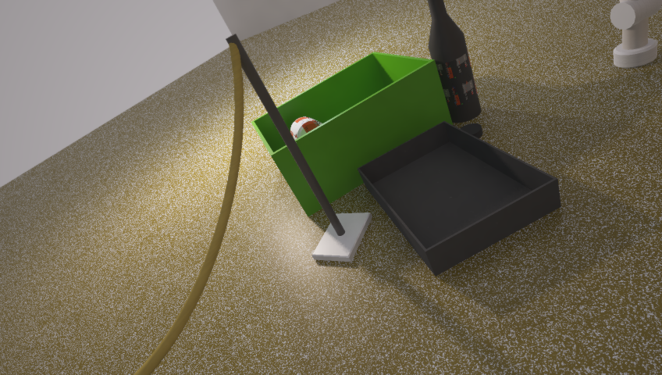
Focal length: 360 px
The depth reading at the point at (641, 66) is 28.4 inches.
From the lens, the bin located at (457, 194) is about 25.5 inches away.
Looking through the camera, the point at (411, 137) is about 32.0 inches away.
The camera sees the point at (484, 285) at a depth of 19.1 inches.
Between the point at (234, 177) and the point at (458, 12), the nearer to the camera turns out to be the point at (234, 177).
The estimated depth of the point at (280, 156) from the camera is 28.6 inches.
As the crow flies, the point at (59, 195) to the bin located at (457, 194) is 92.5 inches.
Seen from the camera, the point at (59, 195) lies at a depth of 83.2 inches.
